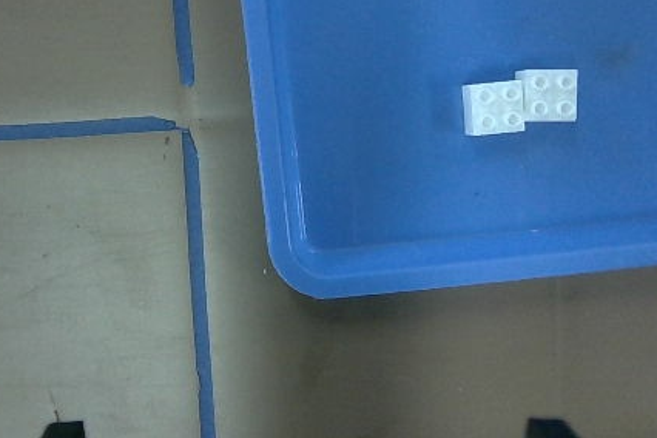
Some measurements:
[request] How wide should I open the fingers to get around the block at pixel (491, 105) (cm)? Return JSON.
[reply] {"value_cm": 3.5}
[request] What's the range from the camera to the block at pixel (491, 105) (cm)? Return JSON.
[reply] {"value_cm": 44.5}
